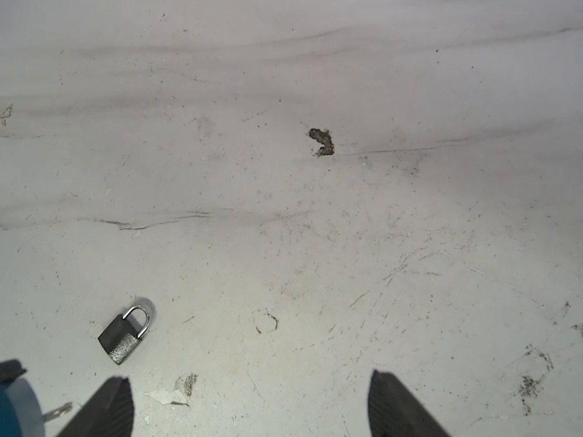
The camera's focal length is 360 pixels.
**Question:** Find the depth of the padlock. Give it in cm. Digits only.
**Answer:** 33.2

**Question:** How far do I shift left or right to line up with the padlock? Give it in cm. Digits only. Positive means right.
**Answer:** -11.1

